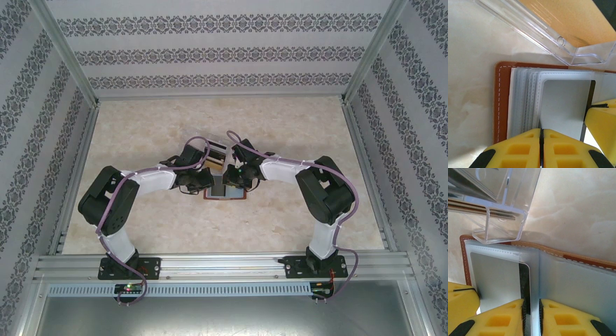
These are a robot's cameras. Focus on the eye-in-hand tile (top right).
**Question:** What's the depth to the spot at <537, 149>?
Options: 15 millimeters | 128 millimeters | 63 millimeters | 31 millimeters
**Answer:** 63 millimeters

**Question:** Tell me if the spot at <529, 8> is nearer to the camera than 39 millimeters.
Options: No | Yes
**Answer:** No

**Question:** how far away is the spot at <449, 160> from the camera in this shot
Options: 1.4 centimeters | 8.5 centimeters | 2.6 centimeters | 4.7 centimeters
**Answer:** 8.5 centimeters

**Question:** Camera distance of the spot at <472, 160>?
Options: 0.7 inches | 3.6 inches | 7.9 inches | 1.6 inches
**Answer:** 3.6 inches

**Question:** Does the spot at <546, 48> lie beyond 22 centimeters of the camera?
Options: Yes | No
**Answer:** No

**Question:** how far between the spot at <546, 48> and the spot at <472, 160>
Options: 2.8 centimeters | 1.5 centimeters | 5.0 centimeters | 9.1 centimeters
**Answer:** 9.1 centimeters

